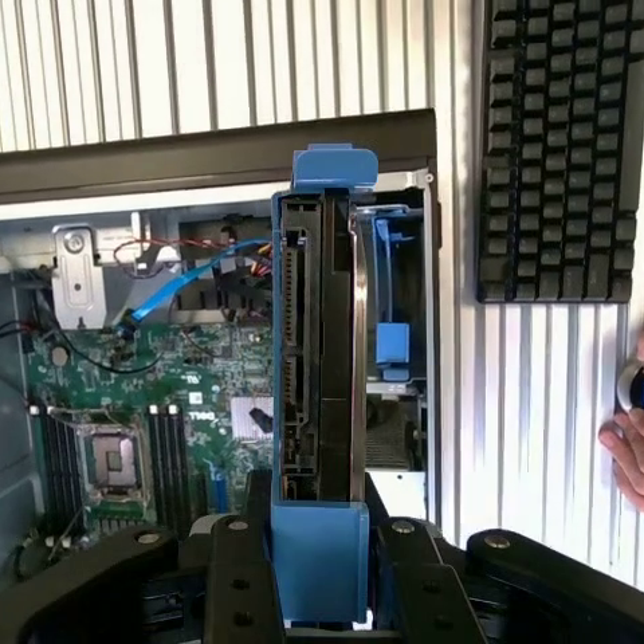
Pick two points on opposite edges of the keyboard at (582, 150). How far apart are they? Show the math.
True size ≈ 12.0 cm
Edge pixels: (484, 147), (641, 153)
Apparent size = √((641 − 484)² + (153 − 147)²) = 157 px
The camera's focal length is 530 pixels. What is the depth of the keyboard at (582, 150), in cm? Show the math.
Depth = focal length × true size ÷ apparent size = 530 × 12.0 ÷ 157 = 40.5 cm
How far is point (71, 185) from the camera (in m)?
0.364
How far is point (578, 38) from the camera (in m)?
0.413
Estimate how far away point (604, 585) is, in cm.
8.7
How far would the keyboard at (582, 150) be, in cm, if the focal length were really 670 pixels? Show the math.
Depth = focal length × true size ÷ apparent size = 670 × 12.0 ÷ 157 = 51.2 cm
